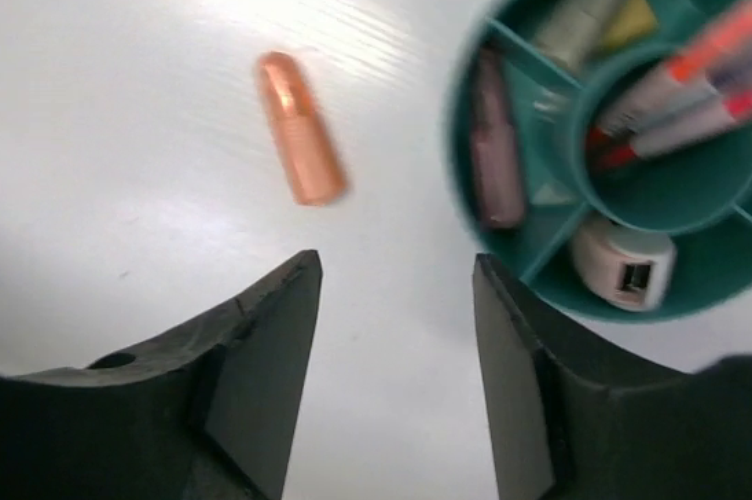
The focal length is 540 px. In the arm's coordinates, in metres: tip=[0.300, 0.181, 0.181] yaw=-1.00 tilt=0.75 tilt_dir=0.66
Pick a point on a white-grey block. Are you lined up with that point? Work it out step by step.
White-grey block: at (623, 268)
Where the gripper would land if it went straight down: (428, 193)
Gap right in the image ≈ 0.084 m
Gap up in the image ≈ -0.018 m
Image right, in the arm's axes = (cos(yaw), sin(yaw)) = (cos(-1.00), sin(-1.00)) = (0.540, -0.841)
Image up, in the arm's axes = (-sin(yaw), cos(yaw)) = (0.841, 0.540)
Move = gap right · image right + gap up · image up = 0.084 · (0.540, -0.841) + (-0.018) · (0.841, 0.540) = (0.030, -0.080) m
New position = tip + move = (0.300, 0.181) + (0.030, -0.080) = (0.330, 0.101) m
Length of the move = √(0.030² + (-0.080)²) = 0.085 m
Lined up (within 0.02 m)? 0.085 ≥ 0.02, so no
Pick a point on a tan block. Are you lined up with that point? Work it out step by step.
Tan block: at (589, 14)
Where the gripper would land if it went straight down: (428, 193)
Gap right in the image ≈ 0.070 m
Gap up in the image ≈ 0.085 m
Image right, in the arm's axes = (cos(yaw), sin(yaw)) = (cos(-1.00), sin(-1.00)) = (0.540, -0.841)
Image up, in the arm's axes = (-sin(yaw), cos(yaw)) = (0.841, 0.540)
Move = gap right · image right + gap up · image up = 0.070 · (0.540, -0.841) + 0.085 · (0.841, 0.540) = (0.109, -0.013) m
New position = tip + move = (0.300, 0.181) + (0.109, -0.013) = (0.409, 0.168) m
Length of the move = √(0.109² + (-0.013)²) = 0.110 m
Lined up (within 0.02 m)? 0.110 ≥ 0.02, so no
